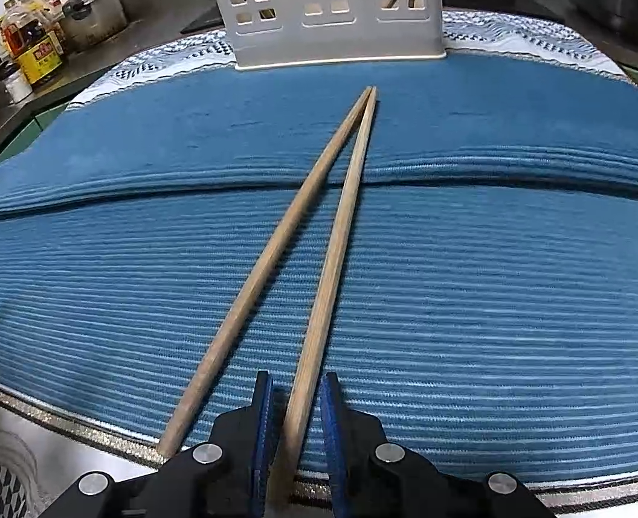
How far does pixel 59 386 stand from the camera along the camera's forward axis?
0.453ft

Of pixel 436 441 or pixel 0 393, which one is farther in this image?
pixel 0 393

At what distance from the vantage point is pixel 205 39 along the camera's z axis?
0.41 meters

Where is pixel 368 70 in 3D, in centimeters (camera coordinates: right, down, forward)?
(4.2, -15.2, 27.2)

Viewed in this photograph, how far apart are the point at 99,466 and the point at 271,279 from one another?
11.0 centimetres

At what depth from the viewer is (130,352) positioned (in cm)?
14.7

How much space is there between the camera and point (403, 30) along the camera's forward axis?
262 millimetres

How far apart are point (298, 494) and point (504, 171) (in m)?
0.18

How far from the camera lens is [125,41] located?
726 millimetres

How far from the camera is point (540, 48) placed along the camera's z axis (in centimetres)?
29.2

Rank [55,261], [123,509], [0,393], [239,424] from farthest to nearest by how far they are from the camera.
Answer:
[55,261]
[0,393]
[239,424]
[123,509]

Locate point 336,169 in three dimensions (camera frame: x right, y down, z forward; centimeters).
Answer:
(0.9, -4.7, 19.2)

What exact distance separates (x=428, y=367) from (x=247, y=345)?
0.07 meters

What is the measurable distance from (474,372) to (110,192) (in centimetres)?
23.2

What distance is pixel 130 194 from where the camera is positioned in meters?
0.21

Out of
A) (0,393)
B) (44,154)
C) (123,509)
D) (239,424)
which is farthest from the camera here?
(44,154)

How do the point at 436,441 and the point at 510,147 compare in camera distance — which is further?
the point at 510,147

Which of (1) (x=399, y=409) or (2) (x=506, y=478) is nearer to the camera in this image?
(2) (x=506, y=478)

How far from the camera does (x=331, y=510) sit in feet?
0.33

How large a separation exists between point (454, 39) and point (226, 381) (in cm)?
36.6

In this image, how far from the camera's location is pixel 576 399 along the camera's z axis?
107mm

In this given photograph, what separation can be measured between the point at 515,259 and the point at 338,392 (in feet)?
0.33

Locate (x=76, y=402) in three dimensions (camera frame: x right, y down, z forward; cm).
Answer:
(-10.9, 6.3, 13.2)
